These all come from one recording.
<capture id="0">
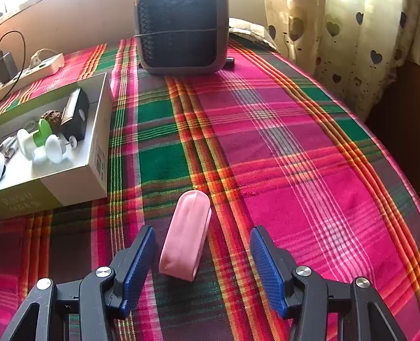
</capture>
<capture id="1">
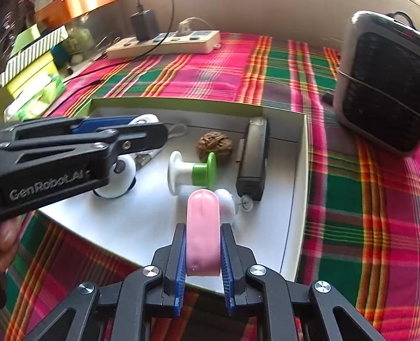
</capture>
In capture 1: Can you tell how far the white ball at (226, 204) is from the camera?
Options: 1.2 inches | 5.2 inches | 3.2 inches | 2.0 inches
5.2 inches

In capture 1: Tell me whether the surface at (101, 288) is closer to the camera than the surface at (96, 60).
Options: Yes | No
Yes

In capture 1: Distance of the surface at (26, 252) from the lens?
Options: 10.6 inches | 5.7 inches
5.7 inches

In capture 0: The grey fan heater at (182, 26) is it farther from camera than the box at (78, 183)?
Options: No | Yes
Yes

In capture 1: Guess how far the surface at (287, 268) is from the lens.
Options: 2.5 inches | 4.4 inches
4.4 inches

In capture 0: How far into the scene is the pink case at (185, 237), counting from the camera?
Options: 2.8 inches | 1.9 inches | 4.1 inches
4.1 inches

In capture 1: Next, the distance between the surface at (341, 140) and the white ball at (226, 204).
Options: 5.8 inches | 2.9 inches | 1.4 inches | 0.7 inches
5.8 inches

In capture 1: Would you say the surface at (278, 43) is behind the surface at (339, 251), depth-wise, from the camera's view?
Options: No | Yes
Yes

